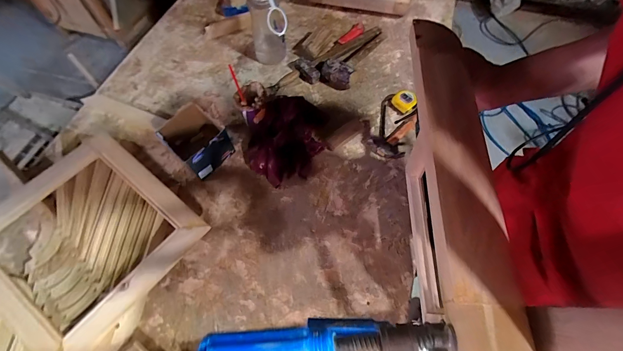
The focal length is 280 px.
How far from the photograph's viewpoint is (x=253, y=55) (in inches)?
39.50

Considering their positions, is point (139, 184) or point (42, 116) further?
point (42, 116)

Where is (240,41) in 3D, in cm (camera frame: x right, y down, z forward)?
(-27.2, -51.4, 108.5)

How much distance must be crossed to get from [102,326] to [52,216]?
0.305 meters

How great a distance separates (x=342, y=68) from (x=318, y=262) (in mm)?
580

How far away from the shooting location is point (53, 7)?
1559mm

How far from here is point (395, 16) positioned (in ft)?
3.403

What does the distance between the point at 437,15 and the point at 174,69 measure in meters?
0.965

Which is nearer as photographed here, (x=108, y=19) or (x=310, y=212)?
(x=310, y=212)

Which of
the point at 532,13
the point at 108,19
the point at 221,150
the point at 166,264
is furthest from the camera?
the point at 532,13

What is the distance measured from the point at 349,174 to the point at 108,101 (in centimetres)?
74.9

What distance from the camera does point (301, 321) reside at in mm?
618

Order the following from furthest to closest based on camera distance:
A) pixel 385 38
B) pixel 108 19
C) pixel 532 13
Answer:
pixel 532 13, pixel 108 19, pixel 385 38

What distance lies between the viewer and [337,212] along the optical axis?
73.8 centimetres

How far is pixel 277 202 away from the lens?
747 mm

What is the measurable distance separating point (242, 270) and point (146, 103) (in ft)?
1.980

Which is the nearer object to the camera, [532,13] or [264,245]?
[264,245]

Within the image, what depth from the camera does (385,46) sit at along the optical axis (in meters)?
1.002

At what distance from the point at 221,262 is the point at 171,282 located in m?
0.117

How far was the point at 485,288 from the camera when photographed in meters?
0.224

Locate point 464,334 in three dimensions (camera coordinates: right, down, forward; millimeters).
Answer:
(113, 117, 208)

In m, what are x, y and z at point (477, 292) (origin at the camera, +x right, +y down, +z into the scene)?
(0.130, 0.092, 0.221)

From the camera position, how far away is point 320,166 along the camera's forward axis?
810 mm
